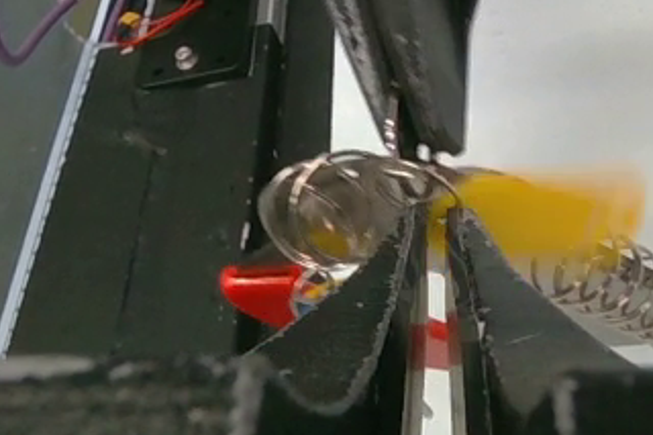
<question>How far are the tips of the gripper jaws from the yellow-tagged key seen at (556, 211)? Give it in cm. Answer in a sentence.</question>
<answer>The straight-line distance between the gripper tips and the yellow-tagged key seen at (556, 211) is 3.3 centimeters.</answer>
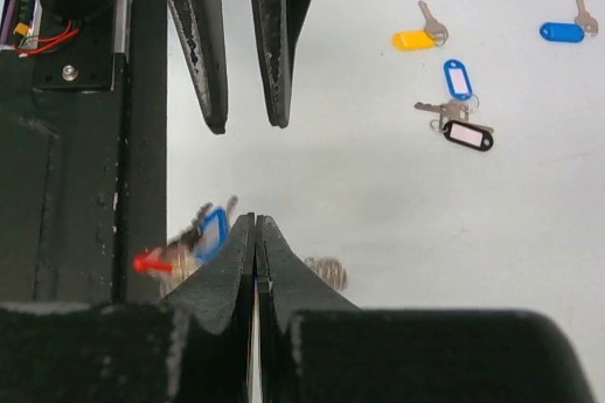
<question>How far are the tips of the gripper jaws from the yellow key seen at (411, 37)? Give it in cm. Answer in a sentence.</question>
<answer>The straight-line distance between the gripper tips and the yellow key seen at (411, 37) is 39.0 centimeters.</answer>
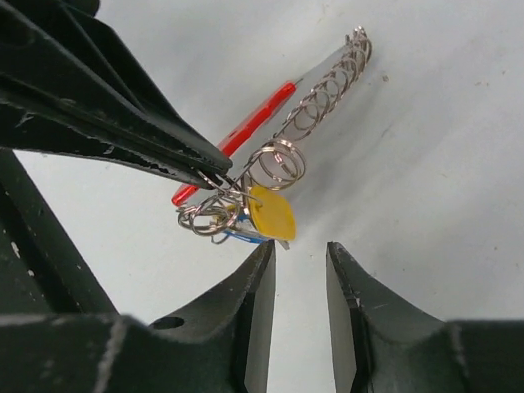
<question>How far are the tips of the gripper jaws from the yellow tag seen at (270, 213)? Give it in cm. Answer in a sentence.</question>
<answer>The straight-line distance between the gripper tips and the yellow tag seen at (270, 213) is 2.8 centimeters.</answer>
